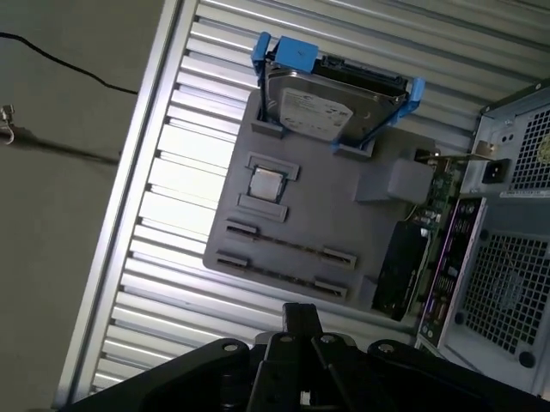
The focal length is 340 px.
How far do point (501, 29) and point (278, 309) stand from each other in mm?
408

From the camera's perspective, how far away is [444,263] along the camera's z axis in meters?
0.366

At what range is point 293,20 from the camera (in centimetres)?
38.2

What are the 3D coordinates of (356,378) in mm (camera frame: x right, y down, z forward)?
(20, 43, 85)

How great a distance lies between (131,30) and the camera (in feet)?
3.816

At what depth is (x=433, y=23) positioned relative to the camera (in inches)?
15.09

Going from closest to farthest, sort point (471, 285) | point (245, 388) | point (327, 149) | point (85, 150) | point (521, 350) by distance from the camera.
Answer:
point (245, 388) → point (521, 350) → point (471, 285) → point (327, 149) → point (85, 150)

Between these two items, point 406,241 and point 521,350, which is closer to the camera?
point 521,350

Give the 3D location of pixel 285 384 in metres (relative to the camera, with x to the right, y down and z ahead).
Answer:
(0.002, 0.042, 0.082)

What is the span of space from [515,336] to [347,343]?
0.701 ft

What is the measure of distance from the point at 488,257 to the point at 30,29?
4.986ft

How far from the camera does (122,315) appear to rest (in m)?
0.384

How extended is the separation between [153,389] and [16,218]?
1382 millimetres

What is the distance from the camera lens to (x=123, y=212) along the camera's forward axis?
38.5 cm

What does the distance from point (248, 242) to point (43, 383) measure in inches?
50.30

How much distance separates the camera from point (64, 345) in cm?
117.5

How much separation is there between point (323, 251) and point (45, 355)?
1274mm

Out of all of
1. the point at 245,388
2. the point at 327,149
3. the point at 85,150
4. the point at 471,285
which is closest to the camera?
the point at 245,388

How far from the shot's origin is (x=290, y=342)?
0.361 ft

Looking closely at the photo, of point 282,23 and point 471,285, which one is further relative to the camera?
point 282,23

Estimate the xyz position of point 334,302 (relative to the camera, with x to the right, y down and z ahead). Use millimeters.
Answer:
(66, 104, 381)

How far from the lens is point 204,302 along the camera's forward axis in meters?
0.384
